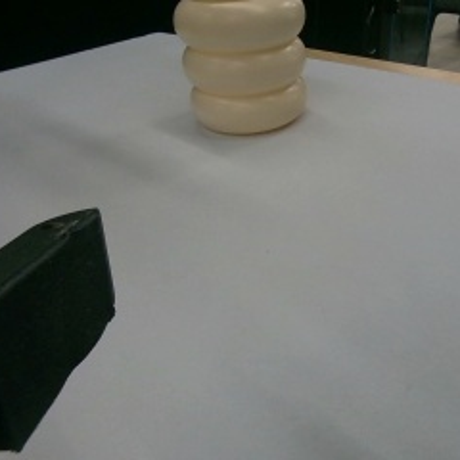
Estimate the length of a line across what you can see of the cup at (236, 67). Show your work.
True size ≈ 9.6 cm
Edge pixels: (183, 67), (303, 67)
Size in pixels = 303 − 183 = 120 px
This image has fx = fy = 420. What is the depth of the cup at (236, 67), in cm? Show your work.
Depth = focal length × true size ÷ size in pixels = 420 × 9.6 ÷ 120 = 33.6 cm
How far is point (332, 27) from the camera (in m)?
1.467
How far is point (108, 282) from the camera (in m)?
0.090
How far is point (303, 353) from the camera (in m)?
0.172
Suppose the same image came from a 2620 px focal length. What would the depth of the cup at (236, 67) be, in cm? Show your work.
Depth = focal length × true size ÷ size in pixels = 2620 × 9.6 ÷ 120 = 209.6 cm
